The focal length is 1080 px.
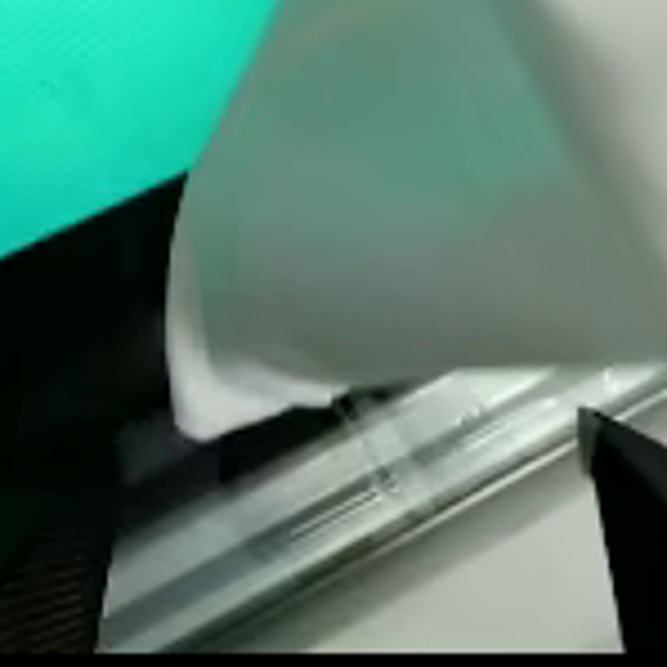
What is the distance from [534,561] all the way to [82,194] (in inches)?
6.05

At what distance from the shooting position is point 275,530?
227 mm

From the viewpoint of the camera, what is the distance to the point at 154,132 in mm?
167

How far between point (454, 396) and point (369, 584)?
53 mm

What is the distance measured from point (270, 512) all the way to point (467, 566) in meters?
0.059

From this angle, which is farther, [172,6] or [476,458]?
[476,458]

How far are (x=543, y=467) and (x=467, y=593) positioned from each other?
39 millimetres

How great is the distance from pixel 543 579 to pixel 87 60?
177mm

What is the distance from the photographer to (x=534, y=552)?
264 mm

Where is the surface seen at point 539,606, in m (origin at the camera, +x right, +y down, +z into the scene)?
(0.053, 0.070, 0.278)

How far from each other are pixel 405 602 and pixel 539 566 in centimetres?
3.6

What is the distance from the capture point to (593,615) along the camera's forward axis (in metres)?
0.289

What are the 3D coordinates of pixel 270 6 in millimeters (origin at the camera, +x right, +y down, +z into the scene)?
(-10, -50, 164)

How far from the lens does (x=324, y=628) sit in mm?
249

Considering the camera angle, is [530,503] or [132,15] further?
[530,503]

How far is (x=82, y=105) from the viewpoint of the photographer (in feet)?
0.525

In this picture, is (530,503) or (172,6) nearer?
(172,6)

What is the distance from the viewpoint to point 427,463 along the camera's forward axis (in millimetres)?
233

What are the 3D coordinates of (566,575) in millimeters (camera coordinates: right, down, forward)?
(59, 61, 275)

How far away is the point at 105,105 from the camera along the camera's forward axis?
0.530 ft

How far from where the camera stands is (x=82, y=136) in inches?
6.41
